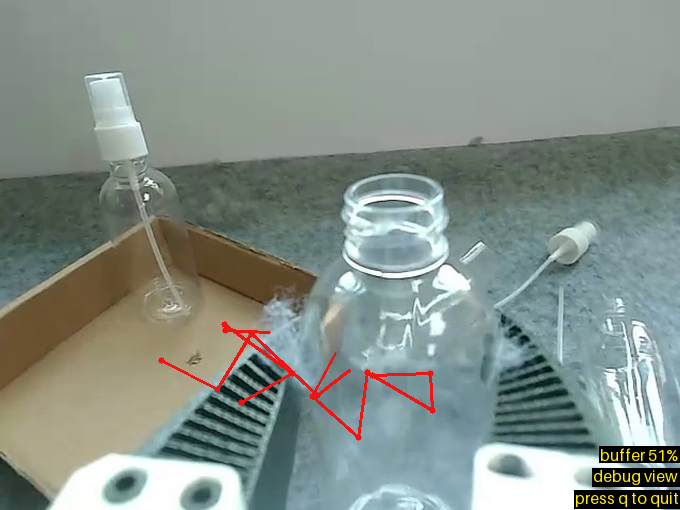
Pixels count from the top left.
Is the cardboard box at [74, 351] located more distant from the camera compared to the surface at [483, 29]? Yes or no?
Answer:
No
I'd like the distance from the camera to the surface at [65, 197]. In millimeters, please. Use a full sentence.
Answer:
Along the camera's viewing axis, the surface at [65, 197] is 418 millimetres out.
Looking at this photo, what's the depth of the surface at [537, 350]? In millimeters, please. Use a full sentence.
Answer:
The camera sees the surface at [537, 350] at a depth of 107 millimetres.
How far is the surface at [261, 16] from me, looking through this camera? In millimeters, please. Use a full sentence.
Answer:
The scene depth at the surface at [261, 16] is 394 millimetres.
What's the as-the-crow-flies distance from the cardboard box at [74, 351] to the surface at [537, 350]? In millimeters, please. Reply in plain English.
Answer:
Straight-line distance, the cardboard box at [74, 351] to the surface at [537, 350]: 269 millimetres.
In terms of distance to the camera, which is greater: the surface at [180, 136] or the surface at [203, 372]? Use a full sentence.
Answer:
Between the surface at [203, 372] and the surface at [180, 136], the one that lies farther from the camera is the surface at [180, 136].
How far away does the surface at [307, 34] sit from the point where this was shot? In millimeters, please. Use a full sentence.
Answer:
The distance between the lens and the surface at [307, 34] is 408 millimetres.
